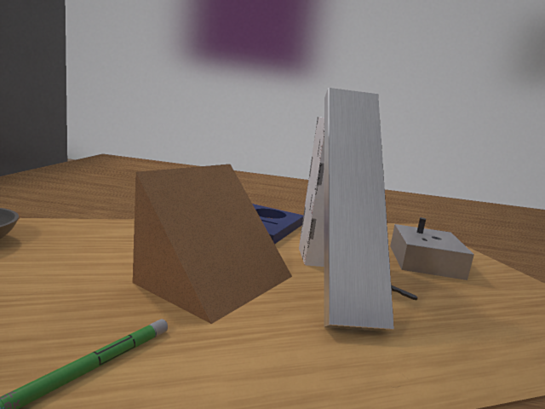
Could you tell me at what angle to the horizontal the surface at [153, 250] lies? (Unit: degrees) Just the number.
90
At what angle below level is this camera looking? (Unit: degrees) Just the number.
14
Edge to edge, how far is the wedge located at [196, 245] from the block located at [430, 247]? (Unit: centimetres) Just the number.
13.4
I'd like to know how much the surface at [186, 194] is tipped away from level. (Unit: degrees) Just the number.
47
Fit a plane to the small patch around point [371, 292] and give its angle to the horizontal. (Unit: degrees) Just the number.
52
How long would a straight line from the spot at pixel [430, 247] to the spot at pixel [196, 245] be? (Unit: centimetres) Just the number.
25.7
